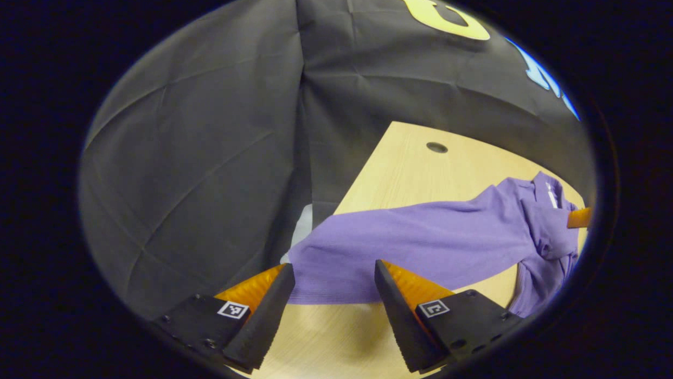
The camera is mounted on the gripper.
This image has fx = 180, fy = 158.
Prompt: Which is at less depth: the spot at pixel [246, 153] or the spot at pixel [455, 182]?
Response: the spot at pixel [455, 182]

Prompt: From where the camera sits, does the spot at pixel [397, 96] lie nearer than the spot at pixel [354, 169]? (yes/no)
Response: yes

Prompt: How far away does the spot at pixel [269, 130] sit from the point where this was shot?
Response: 65.7cm

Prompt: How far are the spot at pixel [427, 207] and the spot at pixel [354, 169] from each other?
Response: 66.4cm

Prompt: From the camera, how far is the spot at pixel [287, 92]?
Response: 65.2cm

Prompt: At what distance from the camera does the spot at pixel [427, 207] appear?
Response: 23.3cm

